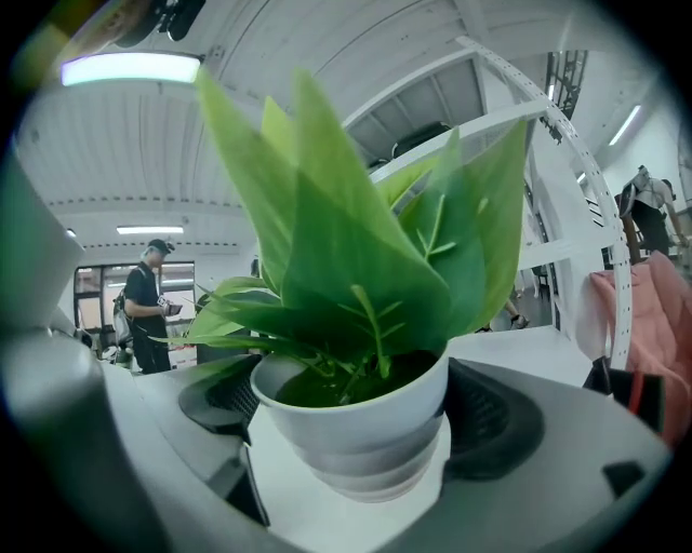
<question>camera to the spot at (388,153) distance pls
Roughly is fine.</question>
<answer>94 cm.</answer>
